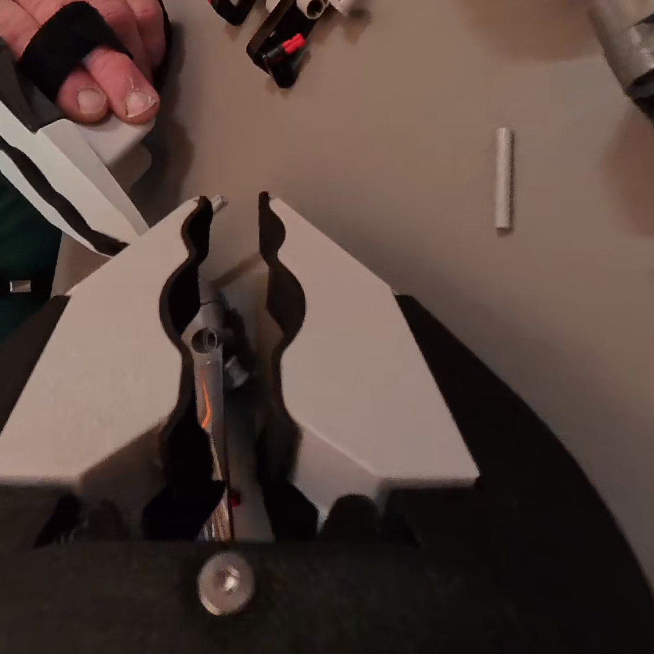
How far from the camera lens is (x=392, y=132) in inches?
5.51

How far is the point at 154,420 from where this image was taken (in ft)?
0.227

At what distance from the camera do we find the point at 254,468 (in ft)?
0.549

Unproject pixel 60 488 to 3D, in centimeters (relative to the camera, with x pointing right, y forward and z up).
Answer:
(-3.5, 6.1, -2.0)

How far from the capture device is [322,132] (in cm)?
15.8

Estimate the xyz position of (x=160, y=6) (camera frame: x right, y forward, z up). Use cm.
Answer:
(-8.5, 21.2, 16.4)

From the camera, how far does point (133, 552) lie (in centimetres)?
5.3

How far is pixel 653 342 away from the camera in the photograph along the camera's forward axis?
0.101 meters

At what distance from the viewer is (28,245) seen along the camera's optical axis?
321 mm

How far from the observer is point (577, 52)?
0.110 m

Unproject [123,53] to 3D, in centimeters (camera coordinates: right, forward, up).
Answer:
(-8.8, 18.0, 11.9)

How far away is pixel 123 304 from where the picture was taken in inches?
3.39
